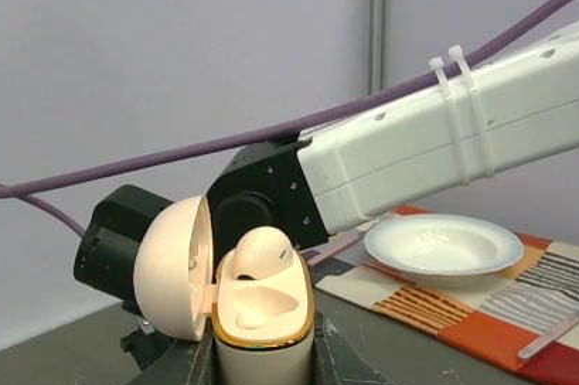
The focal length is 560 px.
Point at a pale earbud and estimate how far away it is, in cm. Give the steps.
Position in the image: (264, 252)
Endpoints: (234, 253), (293, 253)
Span in the image = 293 - 234 = 59 px
Actual span ≈ 1.5 cm
Distance from the camera = focal length · actual span / span in the image = 560 · 1.5 / 59 = 14.2 cm
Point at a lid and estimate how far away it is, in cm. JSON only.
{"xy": [173, 269], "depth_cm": 11.1}
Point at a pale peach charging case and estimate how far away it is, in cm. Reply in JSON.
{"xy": [261, 316], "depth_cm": 12.0}
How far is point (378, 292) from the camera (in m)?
0.714
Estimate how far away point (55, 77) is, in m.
0.641
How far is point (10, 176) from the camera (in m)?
0.639
